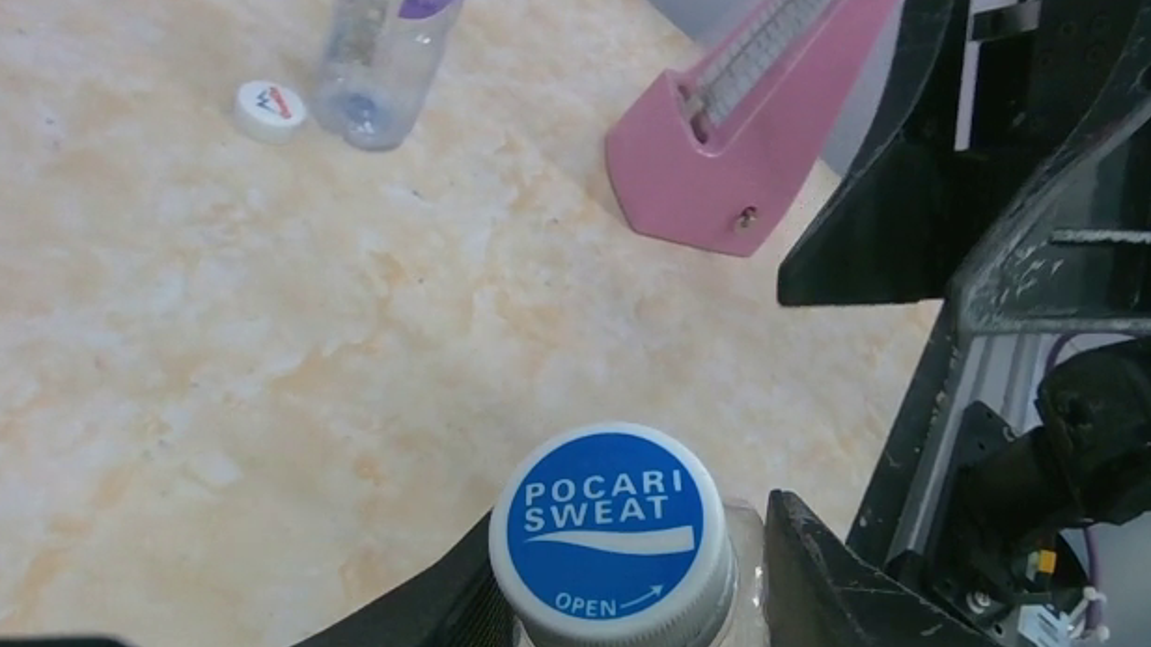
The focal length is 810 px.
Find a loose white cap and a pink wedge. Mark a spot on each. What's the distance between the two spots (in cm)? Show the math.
Loose white cap: pixel (269, 107), depth ≈ 39.1 cm
Pink wedge: pixel (760, 120), depth ≈ 46.5 cm
Difference across the image ≈ 25.0 cm
Depth difference = 46.5 - 39.1 = 7.4 cm
Distance = √(difference across the image² + depth difference²) = √(25.0² + 7.4²) = 26.1 cm
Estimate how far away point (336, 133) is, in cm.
41.9
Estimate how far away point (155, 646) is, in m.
0.26
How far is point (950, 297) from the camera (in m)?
0.18
